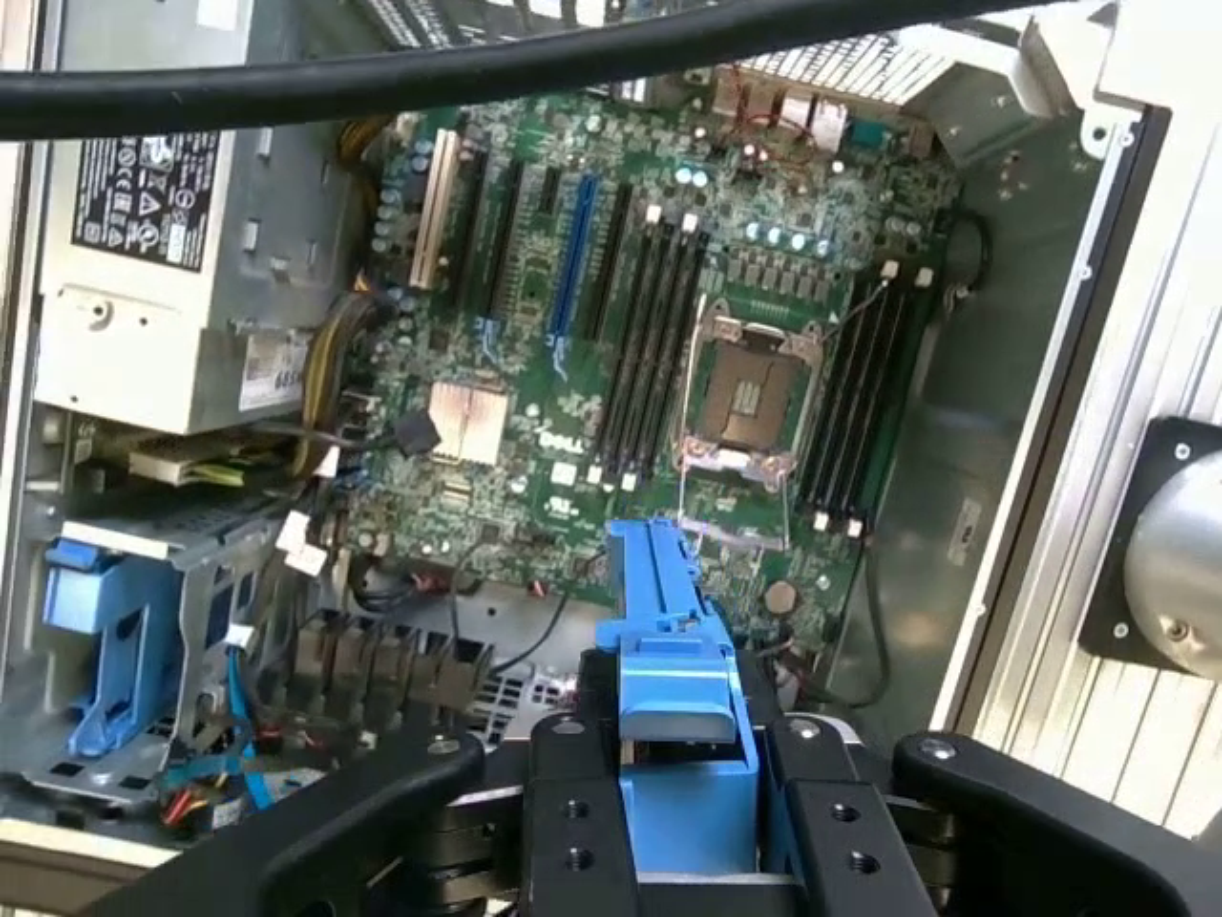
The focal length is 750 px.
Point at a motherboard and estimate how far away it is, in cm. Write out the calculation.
Pixel: (663, 285)
Edge pixels: (365, 269), (903, 393)
Span in the image = sqrt((903 - 365)^2 + (393 - 269)^2) = 552 px
Actual span ≈ 31.7 cm
Distance = focal length * actual span / span in the image = 750 * 31.7 / 552 = 43.1 cm
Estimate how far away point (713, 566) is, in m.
0.465
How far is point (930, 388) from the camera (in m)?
0.424
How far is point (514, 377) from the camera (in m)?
0.445
